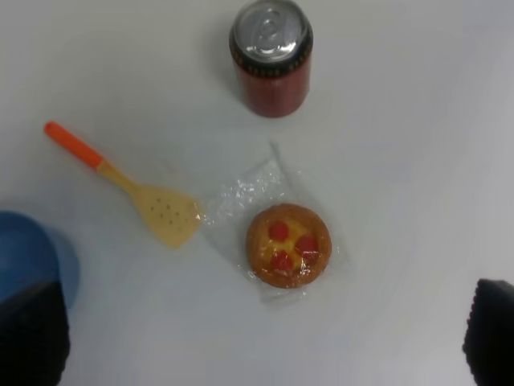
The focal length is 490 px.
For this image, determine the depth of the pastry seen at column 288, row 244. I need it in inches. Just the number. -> 16
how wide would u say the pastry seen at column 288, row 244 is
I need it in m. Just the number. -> 0.07
